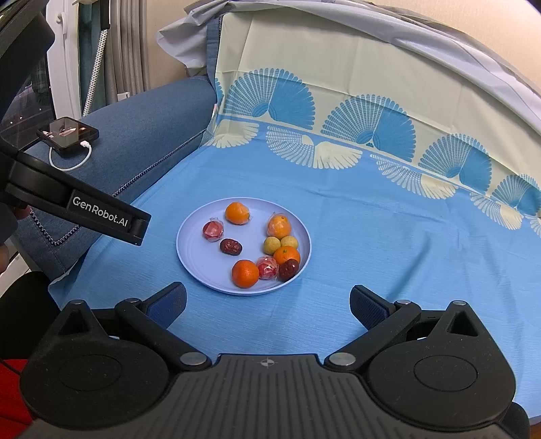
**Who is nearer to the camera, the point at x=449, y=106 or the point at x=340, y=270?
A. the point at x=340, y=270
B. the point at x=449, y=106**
A

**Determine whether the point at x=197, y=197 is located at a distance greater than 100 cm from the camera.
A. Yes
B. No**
B

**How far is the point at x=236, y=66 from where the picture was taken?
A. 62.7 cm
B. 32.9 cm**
A

